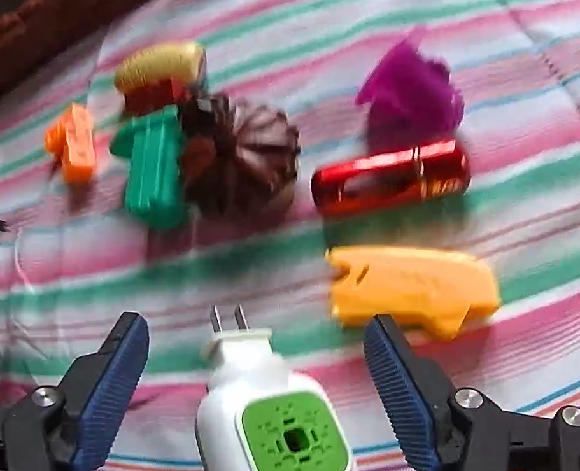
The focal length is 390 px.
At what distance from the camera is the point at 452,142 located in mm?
158

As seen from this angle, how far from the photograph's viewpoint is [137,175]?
0.635 ft

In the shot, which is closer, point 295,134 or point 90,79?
point 295,134

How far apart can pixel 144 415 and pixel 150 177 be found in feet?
0.402

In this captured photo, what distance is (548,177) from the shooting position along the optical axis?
16.0 centimetres

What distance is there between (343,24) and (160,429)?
265mm

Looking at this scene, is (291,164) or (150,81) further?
(150,81)

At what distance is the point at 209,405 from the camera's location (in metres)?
0.123

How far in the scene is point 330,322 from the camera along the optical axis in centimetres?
16.9

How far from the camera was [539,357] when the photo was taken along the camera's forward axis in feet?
0.436

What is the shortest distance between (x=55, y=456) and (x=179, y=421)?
0.115m

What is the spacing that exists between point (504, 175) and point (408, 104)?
0.193 feet

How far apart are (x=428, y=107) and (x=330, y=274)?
0.091 m

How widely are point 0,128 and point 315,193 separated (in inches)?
14.36

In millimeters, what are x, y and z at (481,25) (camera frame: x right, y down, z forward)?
(127, -132, 204)

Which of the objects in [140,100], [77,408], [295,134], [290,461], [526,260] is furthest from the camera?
[140,100]

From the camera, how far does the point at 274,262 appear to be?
187mm

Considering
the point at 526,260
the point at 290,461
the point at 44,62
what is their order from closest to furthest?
the point at 290,461 < the point at 526,260 < the point at 44,62

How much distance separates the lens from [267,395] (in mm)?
125

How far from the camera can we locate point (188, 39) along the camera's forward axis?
0.275 metres

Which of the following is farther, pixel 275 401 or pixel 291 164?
pixel 291 164

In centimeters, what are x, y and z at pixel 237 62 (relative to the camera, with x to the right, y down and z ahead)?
(-3.5, -12.0, 25.0)

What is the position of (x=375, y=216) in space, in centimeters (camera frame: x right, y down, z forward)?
(4.0, -0.9, 18.1)
